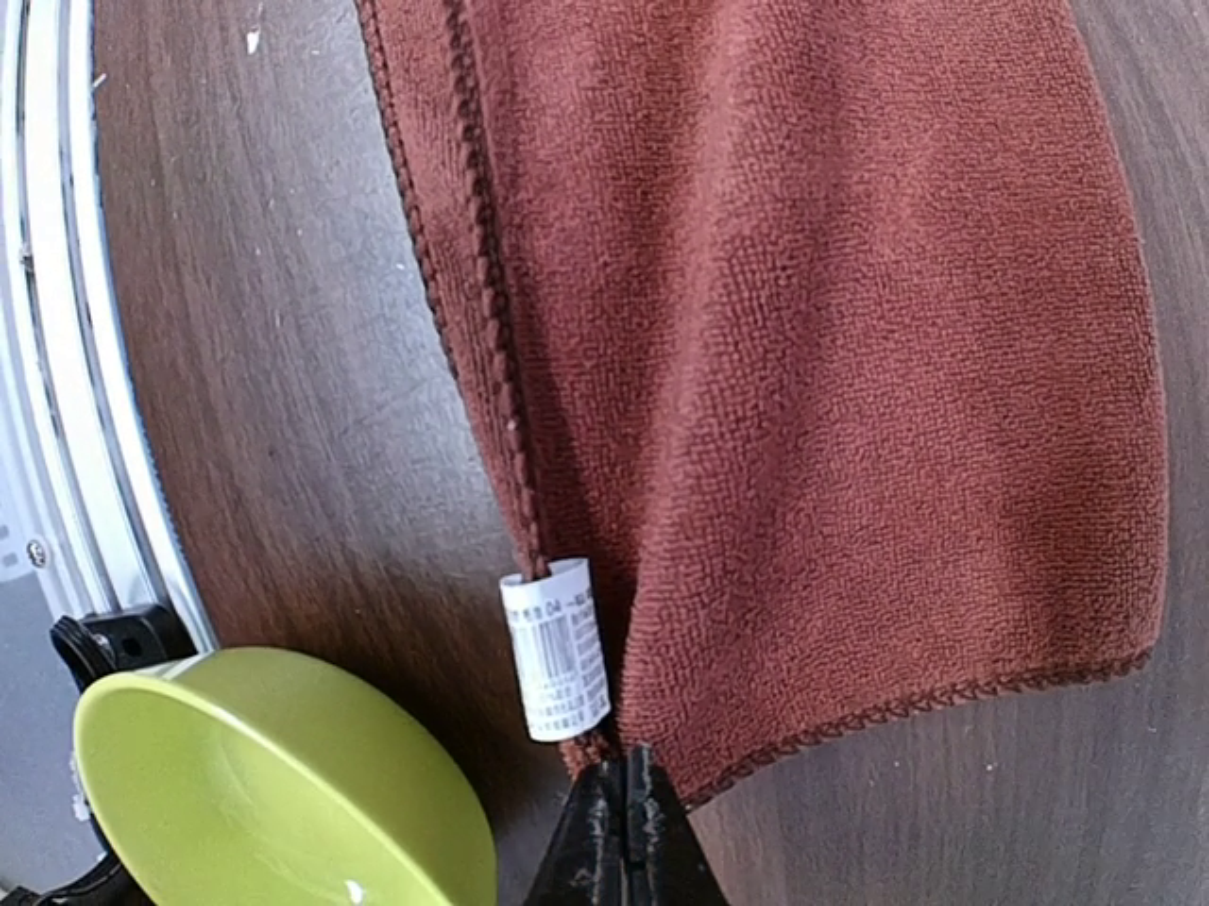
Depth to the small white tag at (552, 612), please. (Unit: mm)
about 98 mm
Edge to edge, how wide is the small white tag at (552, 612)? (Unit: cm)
about 1.4 cm
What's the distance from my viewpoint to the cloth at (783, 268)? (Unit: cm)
about 9.8 cm
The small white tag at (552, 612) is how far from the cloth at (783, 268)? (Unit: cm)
about 6.6 cm
